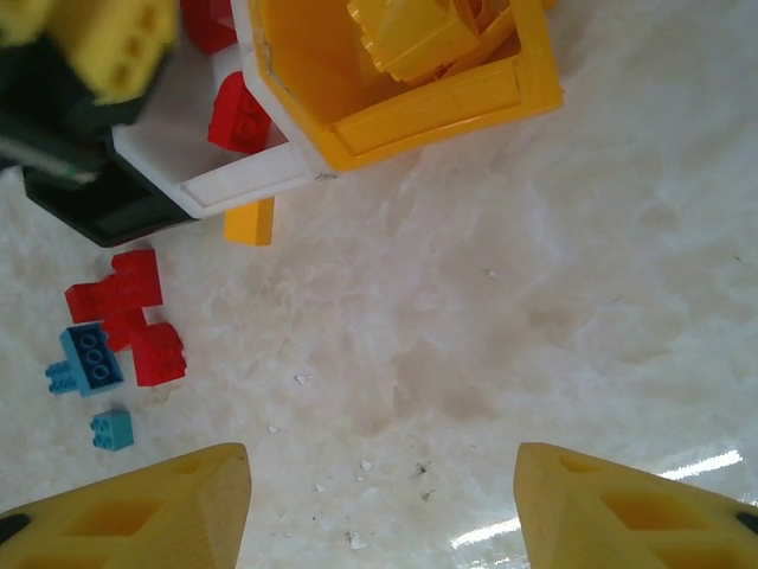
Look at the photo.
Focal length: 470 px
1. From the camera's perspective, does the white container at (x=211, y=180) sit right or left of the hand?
Left
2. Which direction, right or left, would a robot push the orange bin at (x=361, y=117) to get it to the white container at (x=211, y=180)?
Left
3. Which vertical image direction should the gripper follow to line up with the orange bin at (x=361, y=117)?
Up
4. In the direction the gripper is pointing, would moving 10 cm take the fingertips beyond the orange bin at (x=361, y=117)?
Nope
